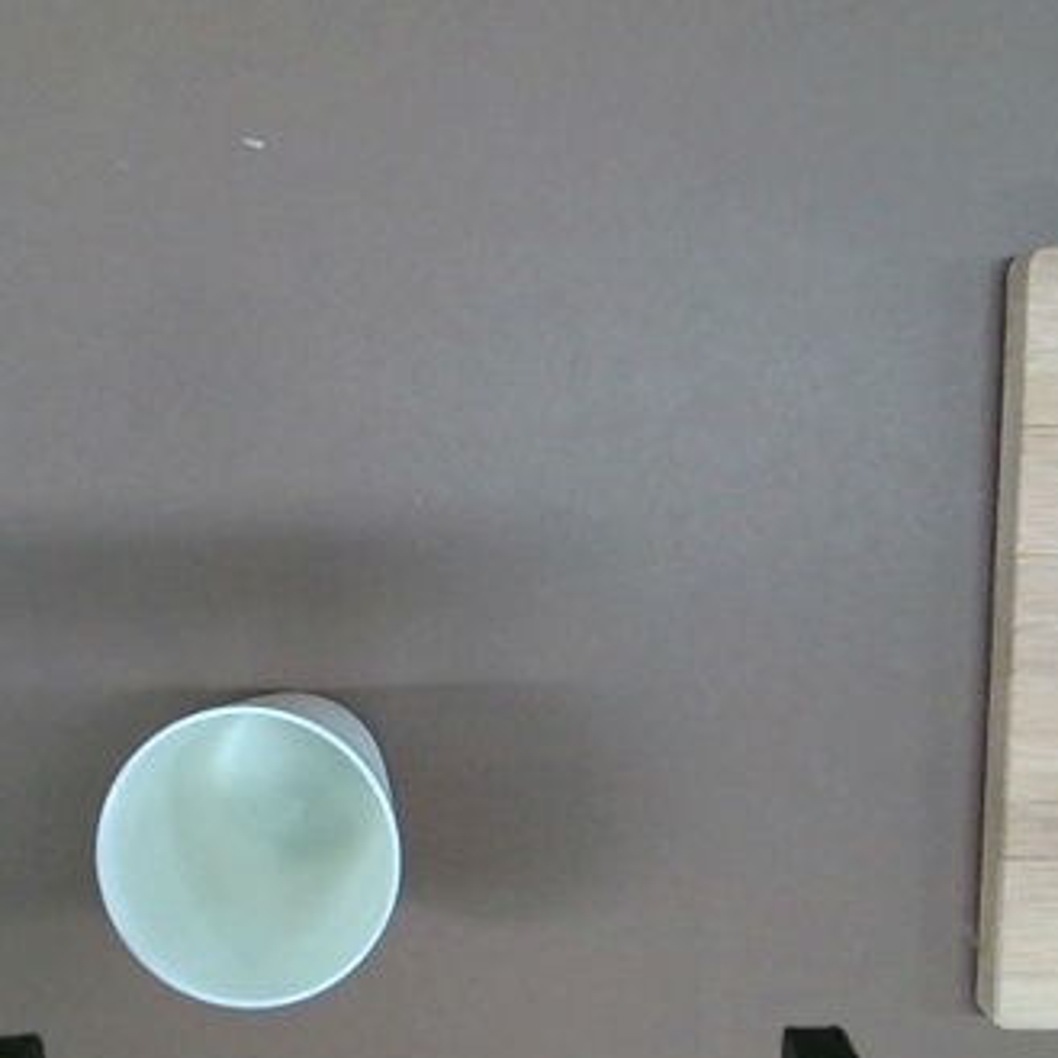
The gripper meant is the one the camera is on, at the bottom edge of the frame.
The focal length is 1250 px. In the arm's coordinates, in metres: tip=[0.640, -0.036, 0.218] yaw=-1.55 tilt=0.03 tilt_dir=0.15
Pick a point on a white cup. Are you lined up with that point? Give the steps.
White cup: pixel (249, 847)
Where the gripper would land: (457, 729)
Gap right in the image: about -0.064 m
Gap up in the image: about -0.034 m
Image right, in the arm's axes = (cos(yaw), sin(yaw)) = (cos(-1.55), sin(-1.55)) = (0.021, -1.000)
Image up, in the arm's axes = (-sin(yaw), cos(yaw)) = (1.000, 0.021)
Move = gap right * image right + gap up * image up = -0.064 * (0.021, -1.000) + (-0.034) * (1.000, 0.021) = (-0.035, 0.063) m
New position = tip + move = (0.640, -0.036) + (-0.035, 0.063) = (0.605, 0.027) m
Distance to move = sqrt((-0.035)^2 + 0.063^2) = 0.072 m
Lined up (within 0.02 m)? 0.072 >= 0.02, so no
